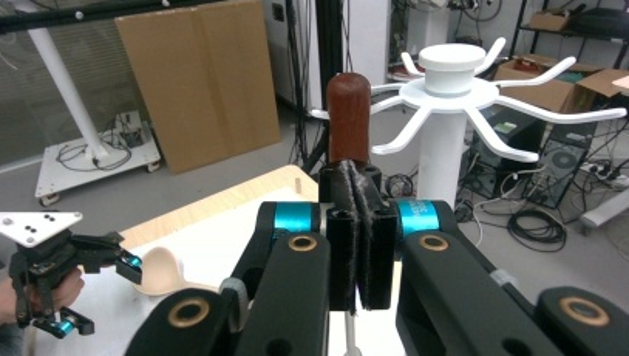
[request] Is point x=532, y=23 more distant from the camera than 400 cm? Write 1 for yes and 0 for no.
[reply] 0
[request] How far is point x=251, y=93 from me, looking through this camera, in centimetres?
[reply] Around 203.8 cm
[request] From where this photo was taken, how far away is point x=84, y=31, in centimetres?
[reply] Around 211.4 cm
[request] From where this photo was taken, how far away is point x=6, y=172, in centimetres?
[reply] Around 222.3 cm
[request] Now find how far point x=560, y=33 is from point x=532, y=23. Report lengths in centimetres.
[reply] Around 21.9 cm
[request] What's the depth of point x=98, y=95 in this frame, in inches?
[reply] Around 91.2 in
